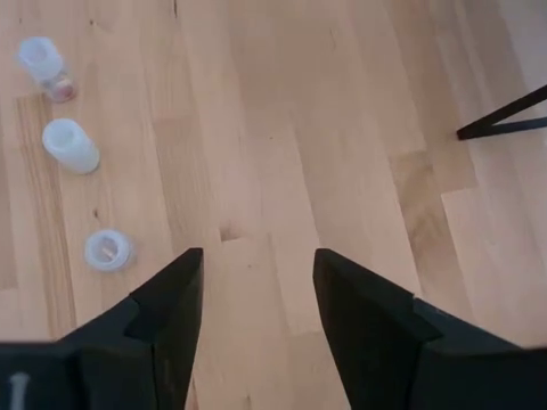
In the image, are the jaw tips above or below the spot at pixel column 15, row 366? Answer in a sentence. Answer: In the image, the jaw tips are above the spot at pixel column 15, row 366.
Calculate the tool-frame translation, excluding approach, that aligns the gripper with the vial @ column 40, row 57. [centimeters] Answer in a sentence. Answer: The in-plane displacement from the gripper axis to the vial @ column 40, row 57 amounts to 16.8 centimeters left and 6.3 centimeters up.
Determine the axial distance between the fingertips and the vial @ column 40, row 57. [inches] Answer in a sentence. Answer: The approach depth from the fingertips to the vial @ column 40, row 57 is about 9.2 inches.
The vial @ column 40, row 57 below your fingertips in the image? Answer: No.
